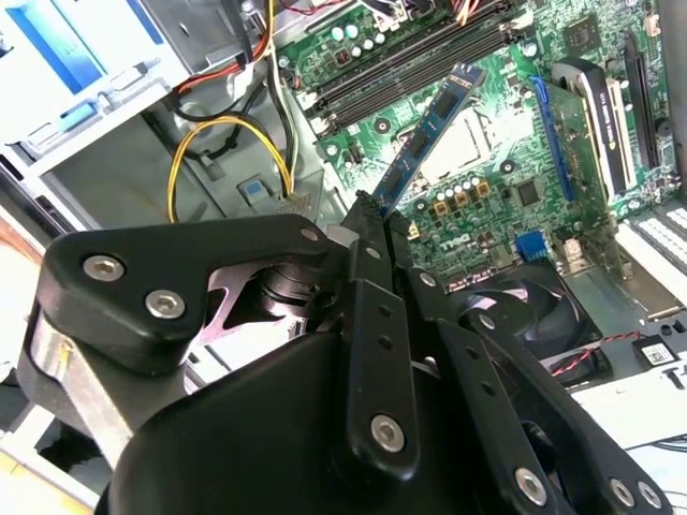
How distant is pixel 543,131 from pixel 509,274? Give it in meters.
0.111 m or so.
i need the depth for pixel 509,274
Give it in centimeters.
32.8 cm from the camera.
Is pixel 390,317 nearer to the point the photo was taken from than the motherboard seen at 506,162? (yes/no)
Yes.
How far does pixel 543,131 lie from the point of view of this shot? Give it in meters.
Around 0.320 m.
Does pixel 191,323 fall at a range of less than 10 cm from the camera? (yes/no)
Yes.
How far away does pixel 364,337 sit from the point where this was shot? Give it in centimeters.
8.2 cm.
